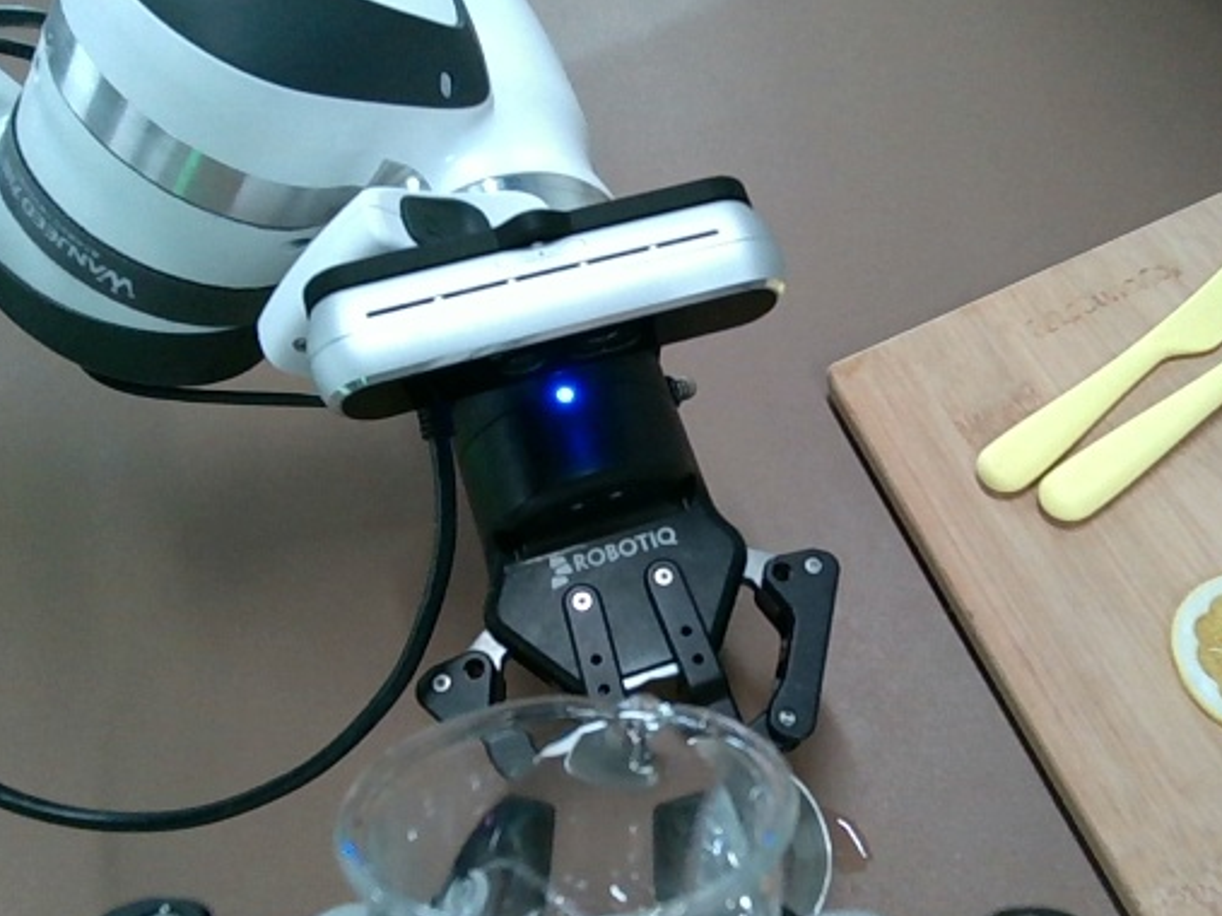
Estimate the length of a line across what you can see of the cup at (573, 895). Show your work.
Real size ≈ 5.1 cm
Endpoints: (360, 895), (779, 895)
Apparent size = 779 - 360 = 419 px
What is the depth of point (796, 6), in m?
0.543
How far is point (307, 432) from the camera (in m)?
0.476
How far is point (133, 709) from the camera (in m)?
0.424
